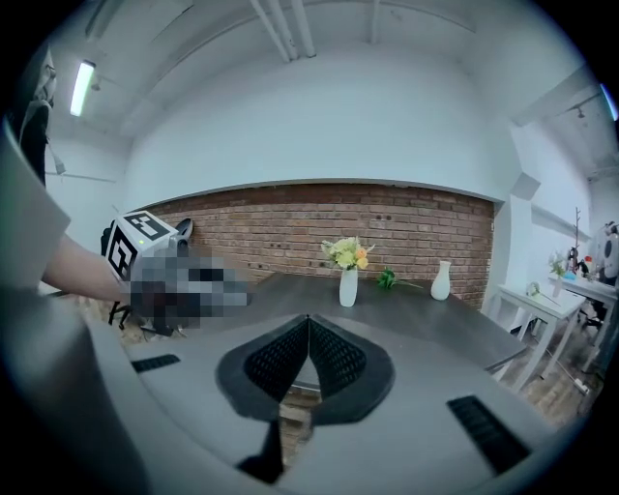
> Estimate the camera's range to the spot at <431, 279>. Measure in mm. Number only.
910
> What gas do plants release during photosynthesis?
Oxygen
> At what distance from the camera does the spot at <213, 237> appear in mm? Number only.
1267
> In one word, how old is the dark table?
Unknown
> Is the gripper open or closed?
Closed at the tips
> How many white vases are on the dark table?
There are two white vases on the dark table.
> Guess how far the spot at <430, 148> is from the lens. Measure in mm. Number only.
714
> what depth is the vase at <348, 287> at
Measure in mm. Number only.
625
